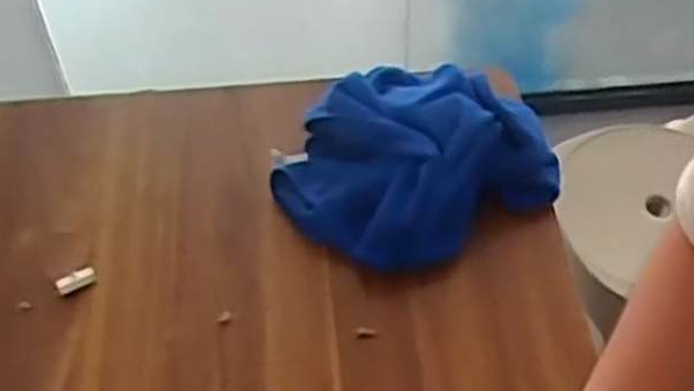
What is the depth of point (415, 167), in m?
0.690
